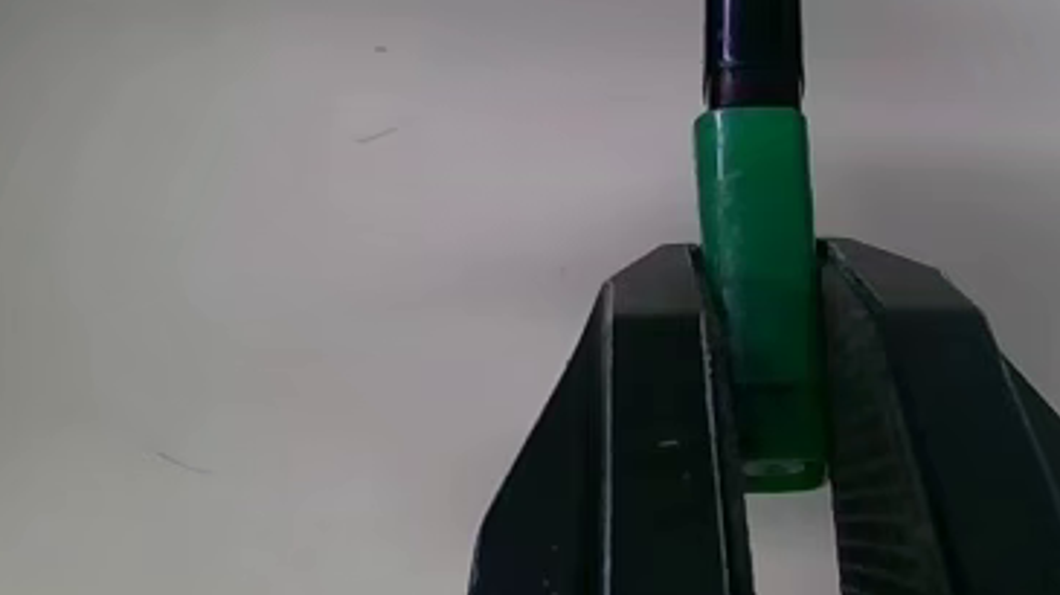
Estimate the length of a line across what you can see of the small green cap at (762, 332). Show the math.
Physical size ≈ 3.2 cm
Opposite edges: (750, 110), (771, 492)
Apparent size = √((771 - 750)² + (492 - 110)²) = 383 px
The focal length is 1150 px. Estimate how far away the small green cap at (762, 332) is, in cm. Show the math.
Distance from the camera = focal length × physical size / apparent size = 1150 × 3.2 / 383 = 9.6 cm
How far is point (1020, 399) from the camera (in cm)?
7.0
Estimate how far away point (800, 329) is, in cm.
9.3
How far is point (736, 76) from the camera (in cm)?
10.2
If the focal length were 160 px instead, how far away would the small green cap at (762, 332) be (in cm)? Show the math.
Distance from the camera = focal length × physical size / apparent size = 160 × 3.2 / 383 = 1.3 cm
